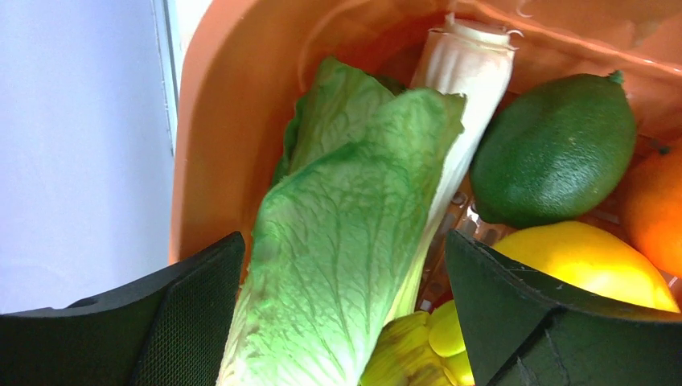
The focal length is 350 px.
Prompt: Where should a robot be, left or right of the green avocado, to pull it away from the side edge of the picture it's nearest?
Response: Left

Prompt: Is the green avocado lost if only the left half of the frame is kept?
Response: Yes

